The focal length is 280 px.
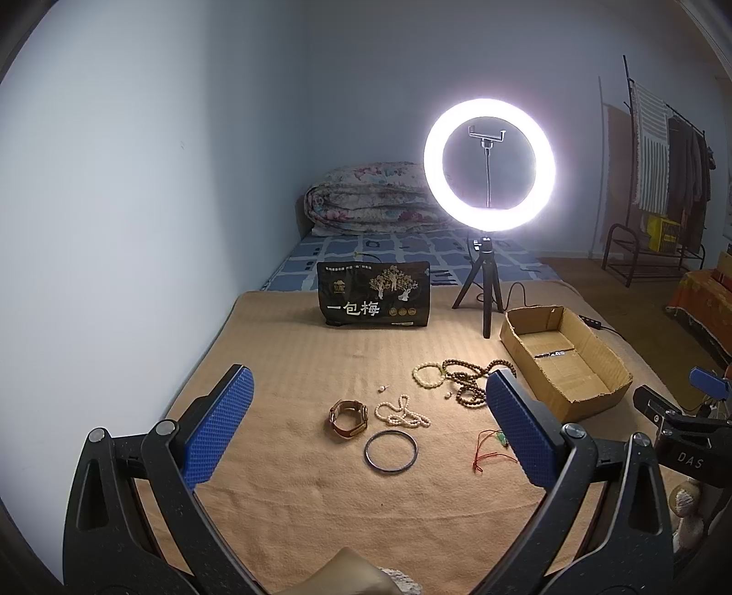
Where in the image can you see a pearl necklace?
(401,413)

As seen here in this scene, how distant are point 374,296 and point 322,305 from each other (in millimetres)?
117

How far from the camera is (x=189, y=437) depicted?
6.2 cm

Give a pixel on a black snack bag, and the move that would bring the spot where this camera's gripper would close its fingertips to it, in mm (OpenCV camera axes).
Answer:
[374, 295], offset (17, -21, 458)

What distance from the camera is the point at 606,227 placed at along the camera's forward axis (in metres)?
1.681

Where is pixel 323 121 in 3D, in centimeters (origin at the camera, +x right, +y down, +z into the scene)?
(-25.4, -99.4, 145.0)

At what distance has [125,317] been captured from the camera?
1.038 feet

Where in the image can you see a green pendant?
[503, 439]

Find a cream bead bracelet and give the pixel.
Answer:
[428,374]

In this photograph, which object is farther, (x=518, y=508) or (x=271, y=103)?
(x=271, y=103)

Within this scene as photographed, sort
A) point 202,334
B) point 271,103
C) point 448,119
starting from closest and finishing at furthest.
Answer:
1. point 448,119
2. point 202,334
3. point 271,103

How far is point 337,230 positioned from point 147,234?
978mm

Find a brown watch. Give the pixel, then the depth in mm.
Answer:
[349, 418], 392 mm

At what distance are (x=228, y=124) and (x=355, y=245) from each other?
71.0cm

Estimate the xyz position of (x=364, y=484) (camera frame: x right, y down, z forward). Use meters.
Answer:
(-0.002, 0.243, 0.291)

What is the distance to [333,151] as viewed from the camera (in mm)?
1540

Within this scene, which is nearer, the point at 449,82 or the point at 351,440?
the point at 351,440

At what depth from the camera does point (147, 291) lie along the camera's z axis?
374mm

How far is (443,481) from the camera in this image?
0.932 feet

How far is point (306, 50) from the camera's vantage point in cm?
118.1

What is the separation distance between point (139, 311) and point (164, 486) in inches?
17.60

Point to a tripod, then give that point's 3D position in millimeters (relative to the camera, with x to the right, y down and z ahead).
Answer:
(487, 268), at (251, -42, 550)

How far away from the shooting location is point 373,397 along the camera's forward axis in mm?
427
